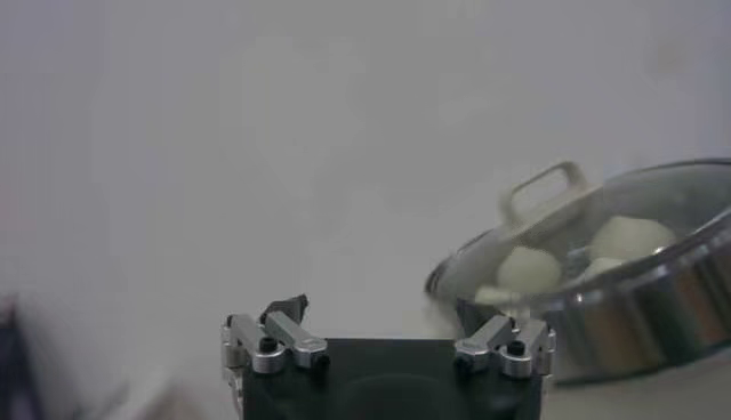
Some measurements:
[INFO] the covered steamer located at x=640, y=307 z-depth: 0.253 metres
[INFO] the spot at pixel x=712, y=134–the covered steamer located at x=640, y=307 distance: 0.721 metres
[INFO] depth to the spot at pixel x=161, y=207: 0.712 metres
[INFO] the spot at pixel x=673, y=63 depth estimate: 0.729 metres
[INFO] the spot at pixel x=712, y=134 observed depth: 0.732 metres
